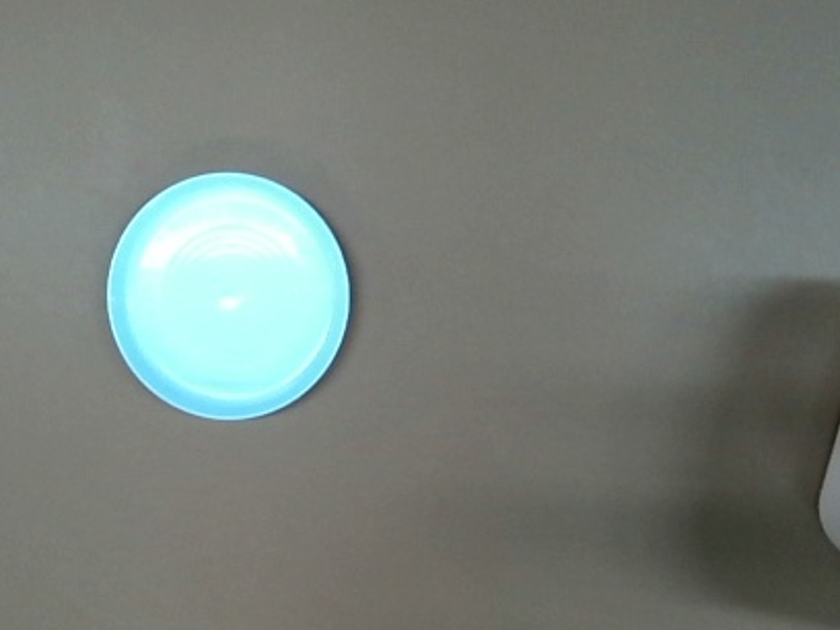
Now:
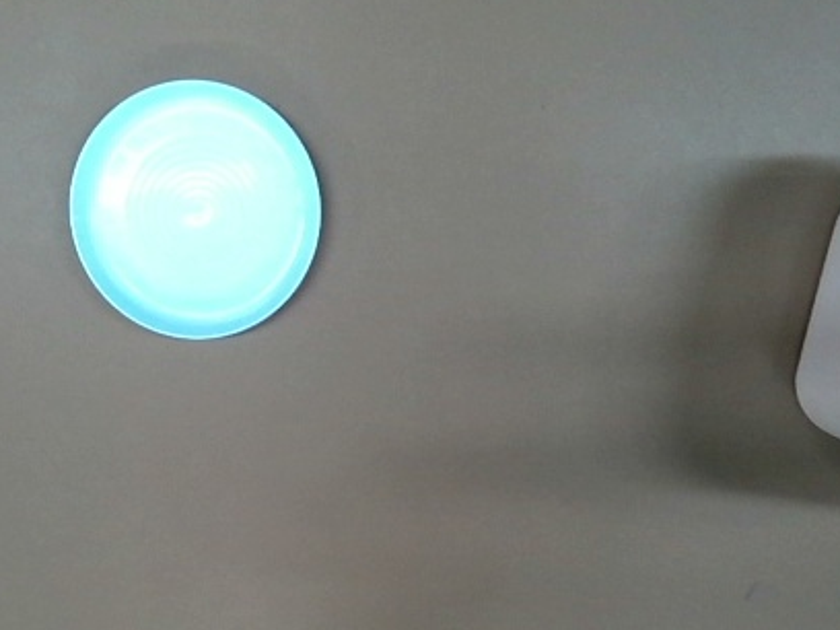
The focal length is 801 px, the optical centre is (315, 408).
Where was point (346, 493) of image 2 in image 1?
[357, 579]
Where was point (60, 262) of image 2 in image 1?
[95, 334]
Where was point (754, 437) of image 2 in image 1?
[774, 555]
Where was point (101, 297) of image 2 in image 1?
[131, 370]
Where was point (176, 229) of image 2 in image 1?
[208, 311]
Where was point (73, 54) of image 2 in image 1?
[123, 140]
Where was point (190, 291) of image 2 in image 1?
[217, 371]
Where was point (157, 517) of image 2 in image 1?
[168, 589]
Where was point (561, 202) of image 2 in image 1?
[586, 309]
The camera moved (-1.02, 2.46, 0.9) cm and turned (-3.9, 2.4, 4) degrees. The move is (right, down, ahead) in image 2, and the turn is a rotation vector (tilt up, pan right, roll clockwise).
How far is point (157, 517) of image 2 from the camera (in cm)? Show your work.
Same point in image 1: (168, 589)
Lens distortion: small
Without the rotation = (168, 589) rotated by (3.9, -2.4, -4) degrees = (146, 545)
Shift in y = 545 - 517 = 28 px
Pixels from centre = 545 - 408 = 137 px
Depth = (focal length * move down - pixels from centre * move ahead) / shift = (801 * 2.46 - 137 * 0.9) / 28 = (1970.46 - 123.3) / 28 = 1847.16 / 28 = 66.0 cm
